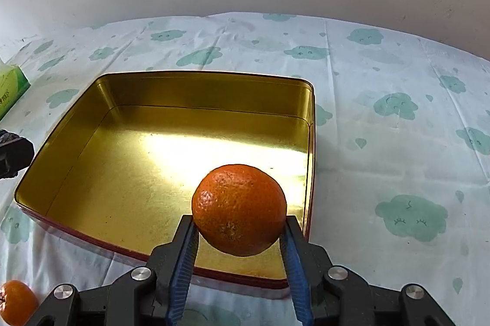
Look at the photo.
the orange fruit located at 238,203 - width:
40 millimetres
